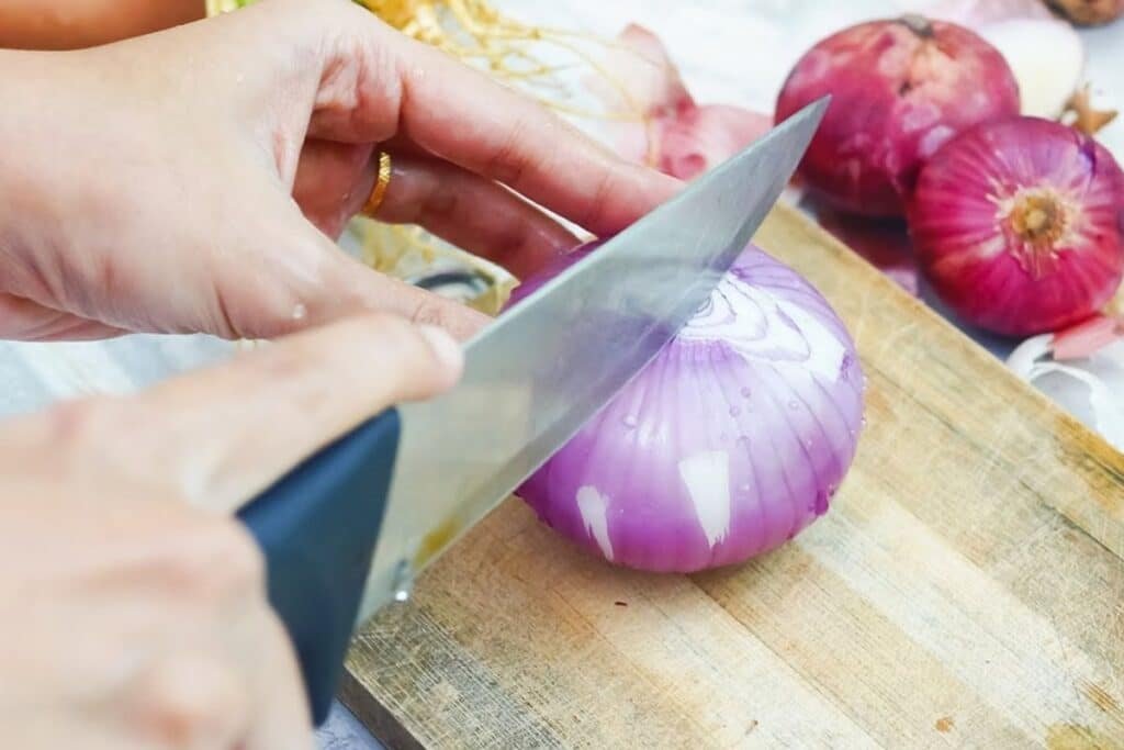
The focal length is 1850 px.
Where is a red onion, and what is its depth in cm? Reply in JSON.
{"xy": [714, 431], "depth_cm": 45.7}
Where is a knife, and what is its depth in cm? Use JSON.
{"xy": [498, 410], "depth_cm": 39.8}
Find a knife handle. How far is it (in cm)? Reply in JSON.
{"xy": [324, 547], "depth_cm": 34.9}
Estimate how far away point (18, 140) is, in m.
0.42
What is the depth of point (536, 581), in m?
0.49
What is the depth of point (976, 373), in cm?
54.1
